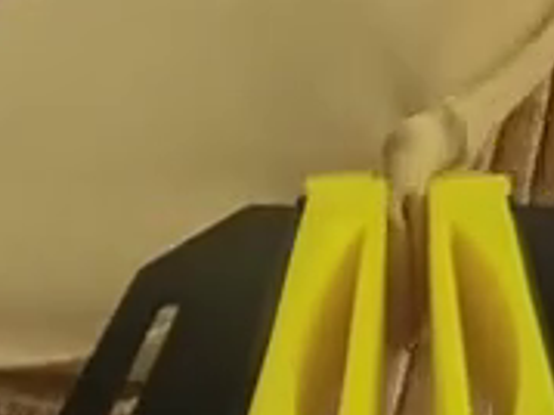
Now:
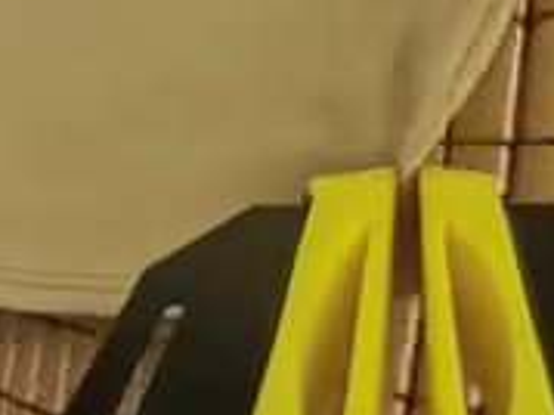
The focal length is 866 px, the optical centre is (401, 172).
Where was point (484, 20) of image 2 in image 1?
hidden
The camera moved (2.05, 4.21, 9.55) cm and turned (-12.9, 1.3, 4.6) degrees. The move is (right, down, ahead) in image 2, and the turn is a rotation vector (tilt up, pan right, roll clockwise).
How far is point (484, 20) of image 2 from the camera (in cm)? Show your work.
Same point in image 1: hidden, so can't triangulate
Depth by eye: about 28.5 cm
